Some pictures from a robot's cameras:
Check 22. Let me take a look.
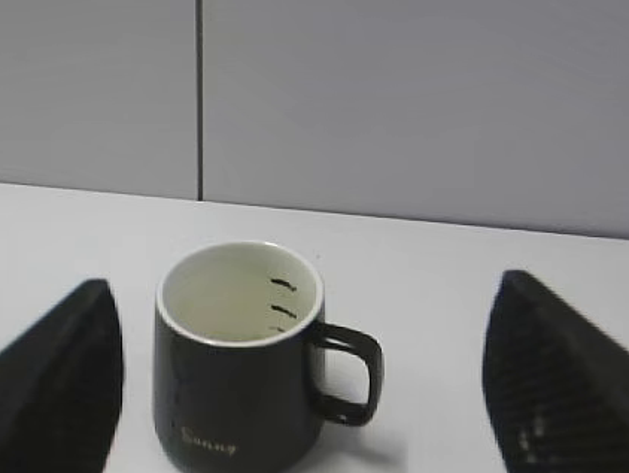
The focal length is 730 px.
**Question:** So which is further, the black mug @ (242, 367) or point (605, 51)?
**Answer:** point (605, 51)

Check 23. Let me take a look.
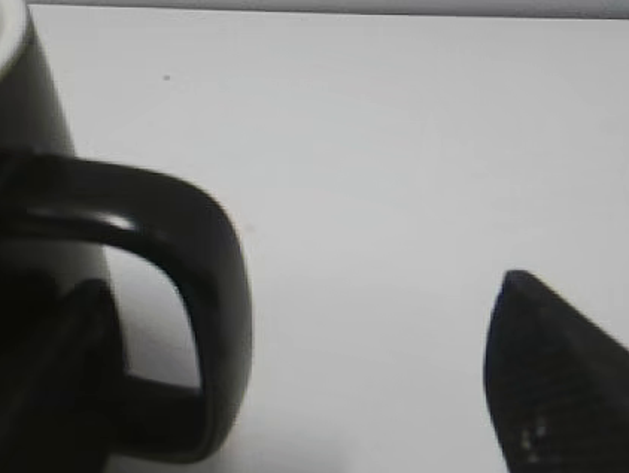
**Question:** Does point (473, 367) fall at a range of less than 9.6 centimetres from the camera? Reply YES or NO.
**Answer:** NO

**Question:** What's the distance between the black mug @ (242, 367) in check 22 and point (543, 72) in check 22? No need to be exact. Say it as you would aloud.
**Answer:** thirty centimetres

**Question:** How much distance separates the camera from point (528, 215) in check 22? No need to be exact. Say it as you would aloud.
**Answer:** fifty-five centimetres

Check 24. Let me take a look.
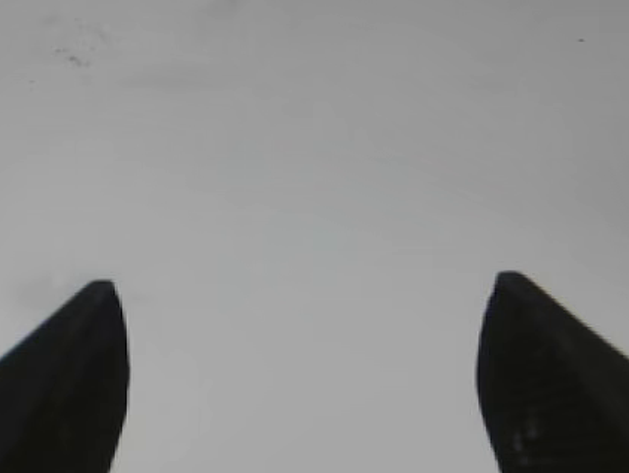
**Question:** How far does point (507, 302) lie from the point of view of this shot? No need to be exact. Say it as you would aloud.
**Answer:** eleven centimetres

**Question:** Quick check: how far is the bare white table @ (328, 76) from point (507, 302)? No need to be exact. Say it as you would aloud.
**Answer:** thirty-five centimetres

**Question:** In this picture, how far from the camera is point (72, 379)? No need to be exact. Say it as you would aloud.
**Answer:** nine centimetres

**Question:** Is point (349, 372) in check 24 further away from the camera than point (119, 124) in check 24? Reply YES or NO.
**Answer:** NO

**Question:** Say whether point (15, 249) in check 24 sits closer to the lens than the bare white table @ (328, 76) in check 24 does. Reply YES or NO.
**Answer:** YES

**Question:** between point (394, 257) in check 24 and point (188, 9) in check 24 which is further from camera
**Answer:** point (188, 9) in check 24

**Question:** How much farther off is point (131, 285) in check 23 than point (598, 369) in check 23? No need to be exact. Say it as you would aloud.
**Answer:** nine centimetres

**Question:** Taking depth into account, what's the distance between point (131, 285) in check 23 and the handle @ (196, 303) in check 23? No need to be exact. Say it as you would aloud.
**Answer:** nine centimetres

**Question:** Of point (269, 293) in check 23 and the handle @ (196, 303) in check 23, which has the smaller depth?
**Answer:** the handle @ (196, 303) in check 23

